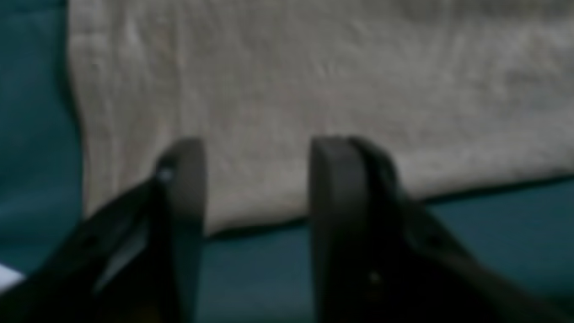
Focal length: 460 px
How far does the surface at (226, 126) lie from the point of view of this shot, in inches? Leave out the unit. 8.7
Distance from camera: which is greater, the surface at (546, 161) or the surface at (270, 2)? surface at (270, 2)
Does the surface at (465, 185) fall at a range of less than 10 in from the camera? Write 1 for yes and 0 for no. 1
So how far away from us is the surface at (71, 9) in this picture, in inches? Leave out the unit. 9.9
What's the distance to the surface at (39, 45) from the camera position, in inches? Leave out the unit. 9.8
